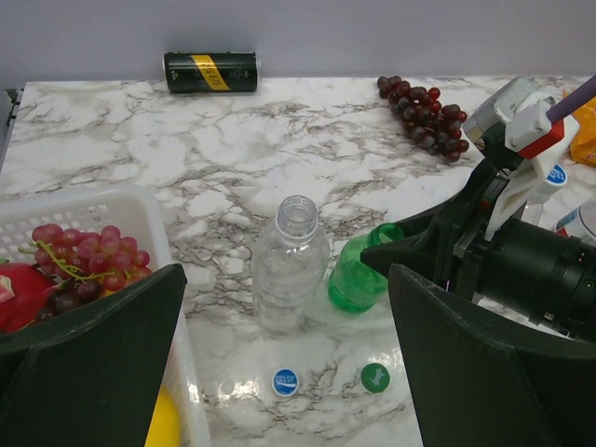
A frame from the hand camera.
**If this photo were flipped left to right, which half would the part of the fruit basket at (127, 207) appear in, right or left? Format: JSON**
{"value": "right"}

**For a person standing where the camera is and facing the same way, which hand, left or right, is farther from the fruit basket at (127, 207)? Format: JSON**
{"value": "right"}

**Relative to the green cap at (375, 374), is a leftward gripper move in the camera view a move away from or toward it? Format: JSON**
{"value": "away from"}

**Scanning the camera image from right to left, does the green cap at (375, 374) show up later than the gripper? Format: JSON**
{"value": "no"}

